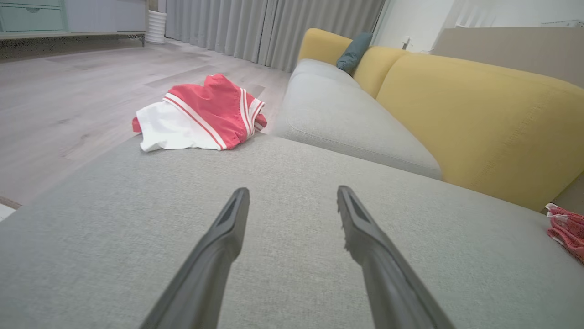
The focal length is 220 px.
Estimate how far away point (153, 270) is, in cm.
19.0
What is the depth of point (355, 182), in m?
0.384
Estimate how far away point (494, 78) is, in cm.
68.6
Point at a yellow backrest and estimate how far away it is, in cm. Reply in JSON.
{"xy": [493, 117], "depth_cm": 63.6}
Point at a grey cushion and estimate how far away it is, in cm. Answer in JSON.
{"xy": [331, 118], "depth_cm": 74.5}
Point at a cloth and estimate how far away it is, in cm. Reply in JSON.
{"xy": [205, 117], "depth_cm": 39.2}
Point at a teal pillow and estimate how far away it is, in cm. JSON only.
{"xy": [349, 60], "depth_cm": 226.9}
